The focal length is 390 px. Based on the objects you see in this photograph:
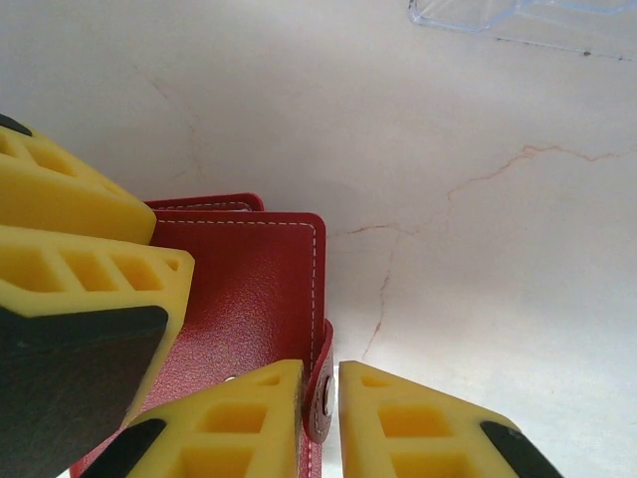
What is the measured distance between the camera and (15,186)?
0.08 m

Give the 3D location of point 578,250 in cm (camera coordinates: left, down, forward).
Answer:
(-8.9, 0.4, 13.1)

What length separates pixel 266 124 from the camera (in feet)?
0.41

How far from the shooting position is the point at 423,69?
122 millimetres

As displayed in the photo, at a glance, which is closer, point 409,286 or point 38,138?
point 38,138

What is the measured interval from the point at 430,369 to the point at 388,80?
0.10 metres

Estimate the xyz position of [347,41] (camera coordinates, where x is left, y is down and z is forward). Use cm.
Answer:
(-1.0, -6.1, 12.0)

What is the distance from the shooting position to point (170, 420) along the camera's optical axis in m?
0.06

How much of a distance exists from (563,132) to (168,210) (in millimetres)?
126

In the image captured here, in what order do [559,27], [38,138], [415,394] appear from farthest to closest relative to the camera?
[559,27]
[38,138]
[415,394]

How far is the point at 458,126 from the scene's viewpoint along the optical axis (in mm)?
125

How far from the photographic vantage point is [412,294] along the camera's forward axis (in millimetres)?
133

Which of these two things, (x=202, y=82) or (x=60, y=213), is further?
(x=202, y=82)

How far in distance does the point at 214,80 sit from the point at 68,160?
0.05 meters

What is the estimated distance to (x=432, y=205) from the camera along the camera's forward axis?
12.8 centimetres

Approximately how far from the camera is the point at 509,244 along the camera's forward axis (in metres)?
0.13

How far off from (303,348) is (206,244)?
41mm

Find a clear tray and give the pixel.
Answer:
(498,15)
